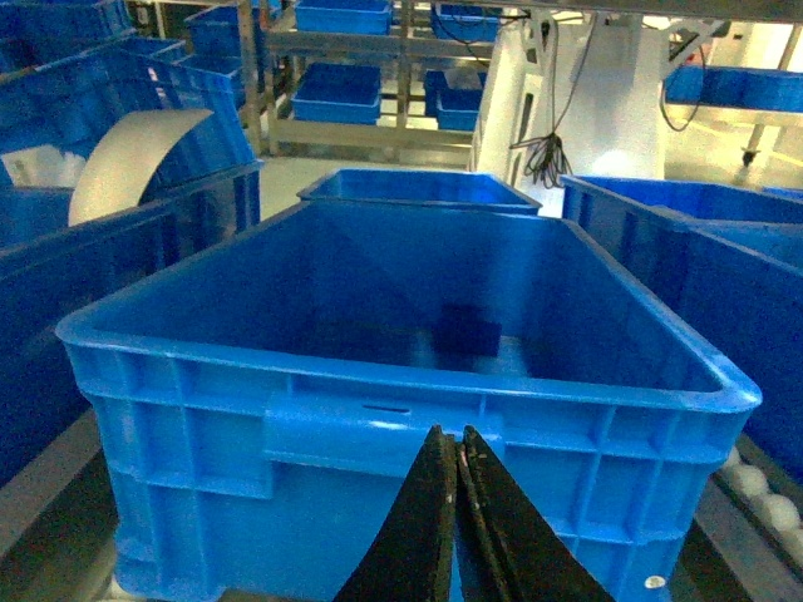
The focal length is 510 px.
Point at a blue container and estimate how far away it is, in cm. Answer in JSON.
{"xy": [269, 400], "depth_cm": 22.1}
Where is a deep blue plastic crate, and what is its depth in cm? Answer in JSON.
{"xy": [442, 188], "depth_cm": 103.8}
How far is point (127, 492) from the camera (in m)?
0.266
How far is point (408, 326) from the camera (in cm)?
65.4
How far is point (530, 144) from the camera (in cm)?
122.2
